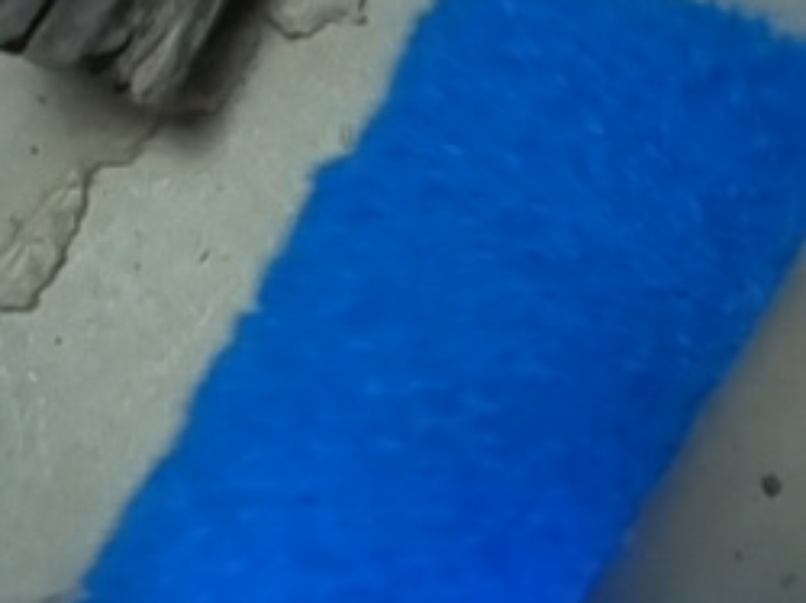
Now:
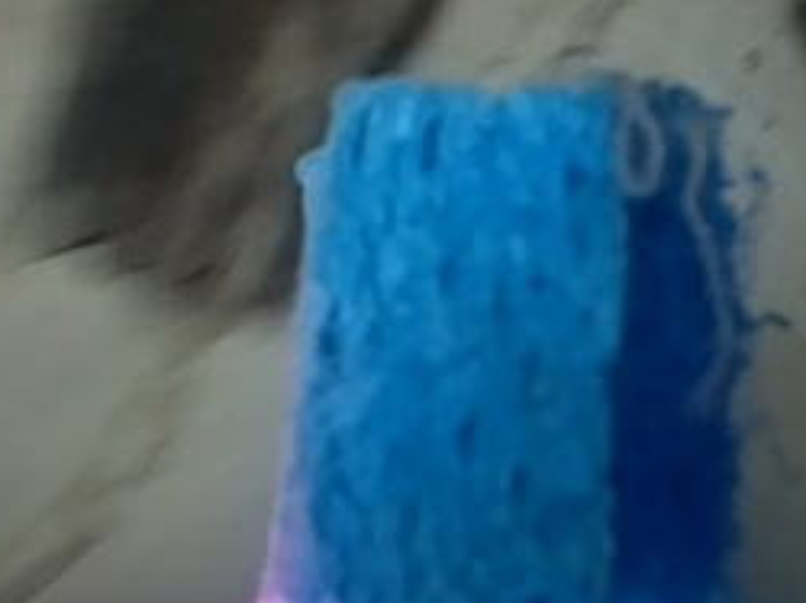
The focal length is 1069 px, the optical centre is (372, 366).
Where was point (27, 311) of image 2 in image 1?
out of view
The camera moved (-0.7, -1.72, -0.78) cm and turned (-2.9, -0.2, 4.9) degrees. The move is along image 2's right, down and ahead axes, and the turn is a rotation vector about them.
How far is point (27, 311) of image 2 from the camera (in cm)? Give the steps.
Same point in image 1: out of view, so can't triangulate
Depth by eye ≈ 9.4 cm
